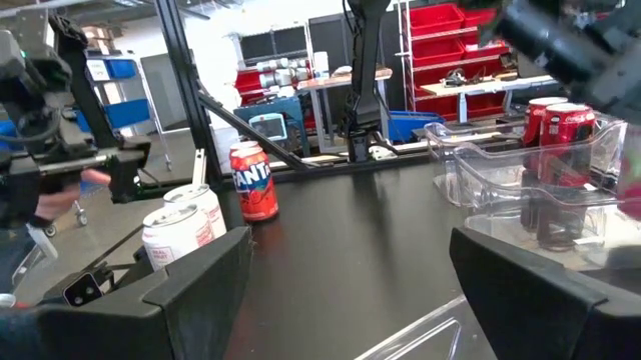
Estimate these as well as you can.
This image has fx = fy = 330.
Operator: How far to the side of the end effector does the red can @ [250, 160] lie, in inches? Tell me briefly.
Robot: Estimate: 5 inches left.
Operator: How much more must the gripper move forward for its fingers to be level with the red can @ [250, 160], in inches? Tell me briefly.
Robot: About 17 inches, forward only.
